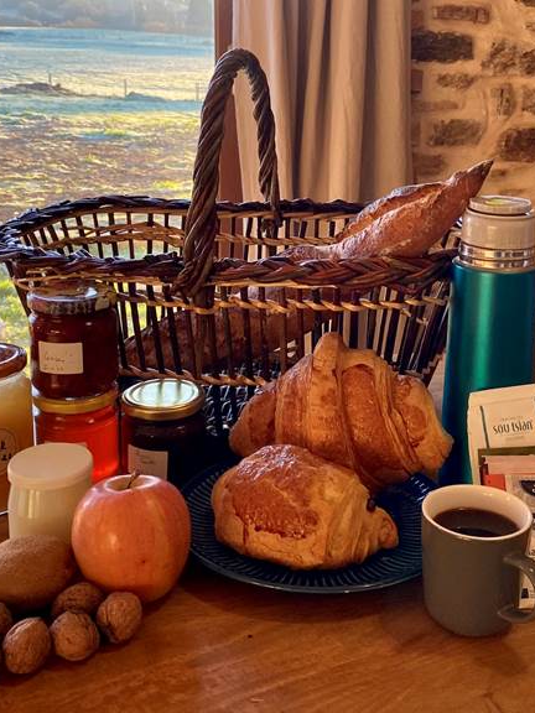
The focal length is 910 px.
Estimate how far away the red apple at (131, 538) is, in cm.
75.3
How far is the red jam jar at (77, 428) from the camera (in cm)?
91.1
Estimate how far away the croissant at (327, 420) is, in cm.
86.7
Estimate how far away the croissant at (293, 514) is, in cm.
78.1
